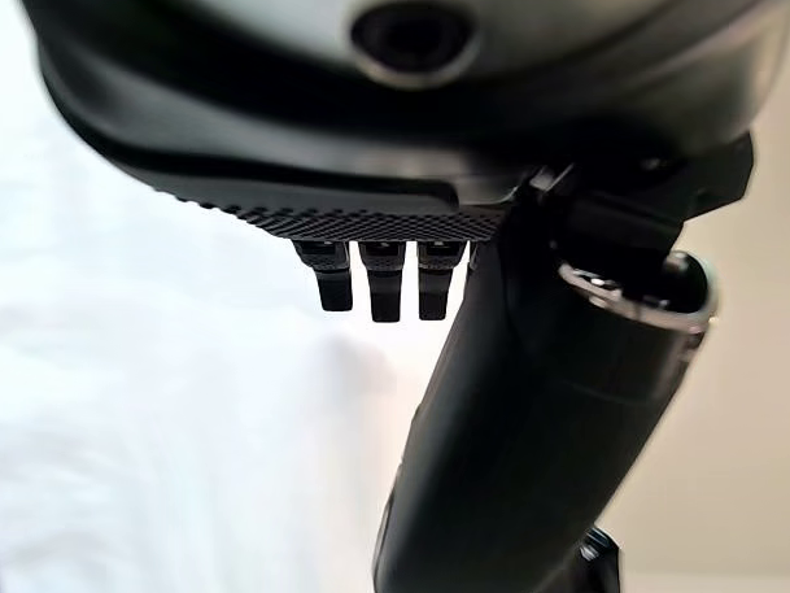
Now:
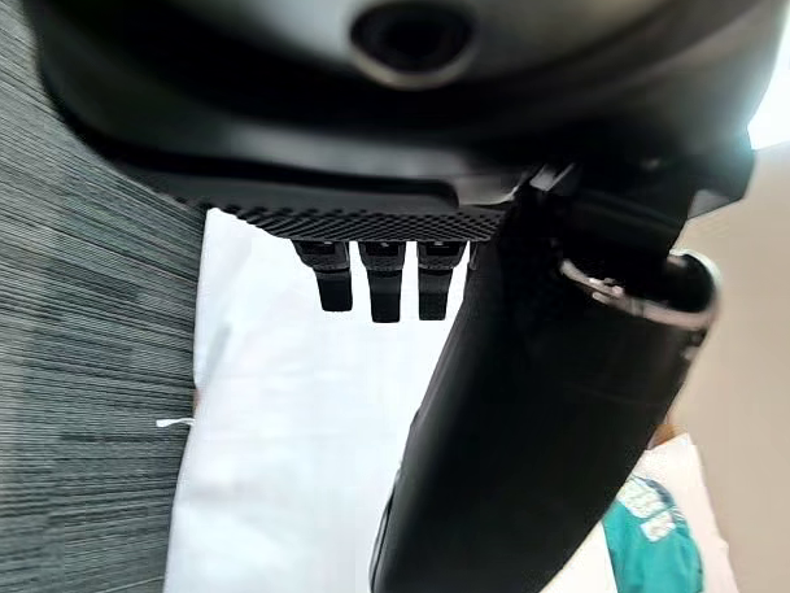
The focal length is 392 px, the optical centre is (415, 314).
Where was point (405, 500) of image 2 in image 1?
on the gripper
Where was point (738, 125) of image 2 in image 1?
on the gripper
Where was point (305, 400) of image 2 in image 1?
[97, 203]
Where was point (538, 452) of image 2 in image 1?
on the gripper
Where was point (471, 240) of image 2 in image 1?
on the gripper
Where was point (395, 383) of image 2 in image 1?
hidden
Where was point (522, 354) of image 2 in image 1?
on the gripper
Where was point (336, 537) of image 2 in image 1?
[168, 344]
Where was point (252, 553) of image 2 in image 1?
[83, 379]
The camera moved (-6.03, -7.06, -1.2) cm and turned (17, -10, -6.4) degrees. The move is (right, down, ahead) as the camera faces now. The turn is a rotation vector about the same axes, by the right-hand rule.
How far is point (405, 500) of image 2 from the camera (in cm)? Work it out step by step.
Same point in image 1: it moves with the camera, so can't triangulate
Depth by eye ≈ 8.5 cm
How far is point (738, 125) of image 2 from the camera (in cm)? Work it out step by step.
Same point in image 1: it moves with the camera, so can't triangulate
Depth by eye ≈ 5.2 cm
